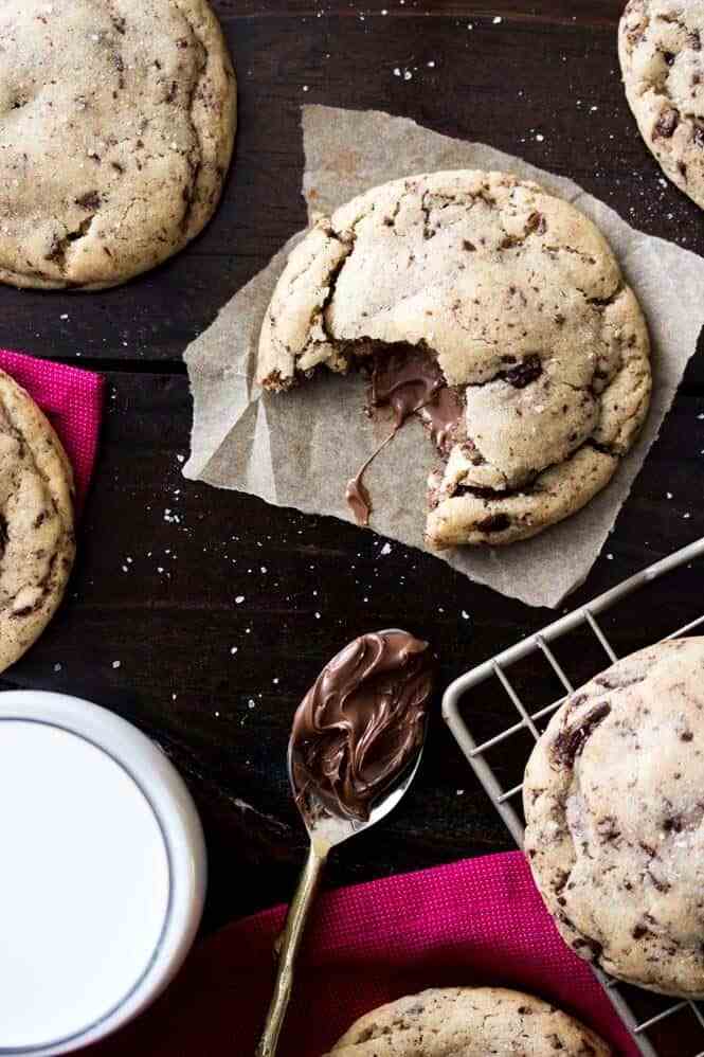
A straight line from the nutella on spoon seen at (360, 723) to the bitten cookie seen at (480, 339) would be 0.093 m long.
The estimated depth of the bitten cookie seen at (480, 339) from the camera is 0.435 m.
Measured point to point, the spot at (420, 409) and the spot at (530, 407) are 0.031 m apart.
The z-distance from the camera to the spot at (219, 459) is 0.460 m.
The image puts the spot at (420, 409) at a depth of 0.454 m.
